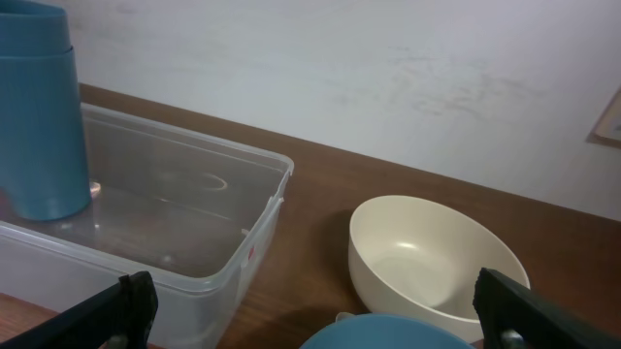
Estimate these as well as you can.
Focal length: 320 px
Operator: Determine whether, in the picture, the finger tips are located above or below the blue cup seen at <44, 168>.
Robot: below
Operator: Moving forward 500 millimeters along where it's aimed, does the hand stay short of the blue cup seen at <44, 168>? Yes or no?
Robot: no
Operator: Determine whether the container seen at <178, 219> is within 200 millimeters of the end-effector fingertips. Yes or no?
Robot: no
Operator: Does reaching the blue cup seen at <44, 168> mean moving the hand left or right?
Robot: left
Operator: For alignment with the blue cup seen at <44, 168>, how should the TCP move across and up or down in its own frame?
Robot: left 252 millimeters, then down 48 millimeters
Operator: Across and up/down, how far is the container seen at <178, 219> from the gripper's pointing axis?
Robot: left 154 millimeters, then down 131 millimeters
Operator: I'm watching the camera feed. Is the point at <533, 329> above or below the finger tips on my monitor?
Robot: below
